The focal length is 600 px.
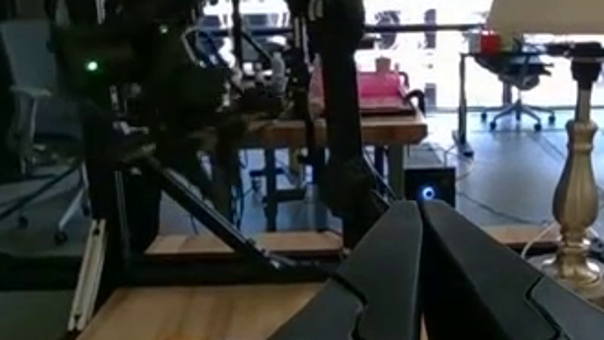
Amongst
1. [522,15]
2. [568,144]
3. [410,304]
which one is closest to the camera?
[410,304]

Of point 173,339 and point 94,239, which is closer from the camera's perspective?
point 173,339

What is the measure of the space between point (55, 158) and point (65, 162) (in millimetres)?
86

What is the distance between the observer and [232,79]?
2.114 ft

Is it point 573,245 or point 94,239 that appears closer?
point 573,245

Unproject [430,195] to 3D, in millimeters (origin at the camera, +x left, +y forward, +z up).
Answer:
(-563, 2558, -109)

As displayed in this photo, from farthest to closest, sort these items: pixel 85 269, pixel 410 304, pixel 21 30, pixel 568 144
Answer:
pixel 21 30
pixel 85 269
pixel 568 144
pixel 410 304

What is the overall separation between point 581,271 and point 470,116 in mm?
3981

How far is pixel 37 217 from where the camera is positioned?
11.603 ft

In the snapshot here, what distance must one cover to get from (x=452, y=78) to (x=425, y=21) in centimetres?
48.0

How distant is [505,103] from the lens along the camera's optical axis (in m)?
4.521

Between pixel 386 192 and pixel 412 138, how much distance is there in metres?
0.964

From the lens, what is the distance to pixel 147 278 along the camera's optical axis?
910 millimetres

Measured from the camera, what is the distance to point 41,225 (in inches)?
135.59

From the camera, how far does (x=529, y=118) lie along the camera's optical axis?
4.675m

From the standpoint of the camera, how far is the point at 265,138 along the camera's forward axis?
187.6 centimetres

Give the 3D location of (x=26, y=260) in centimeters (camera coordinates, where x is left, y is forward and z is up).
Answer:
(40.7, 95.6, -13.2)

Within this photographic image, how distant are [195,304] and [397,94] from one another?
1.506 meters

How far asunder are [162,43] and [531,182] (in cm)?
326.0

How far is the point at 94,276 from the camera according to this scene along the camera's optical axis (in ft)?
2.802

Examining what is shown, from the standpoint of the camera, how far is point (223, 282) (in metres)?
0.899

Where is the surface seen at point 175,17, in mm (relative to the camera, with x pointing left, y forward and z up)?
(131, 639, 162)

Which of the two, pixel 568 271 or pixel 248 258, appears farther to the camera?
pixel 248 258
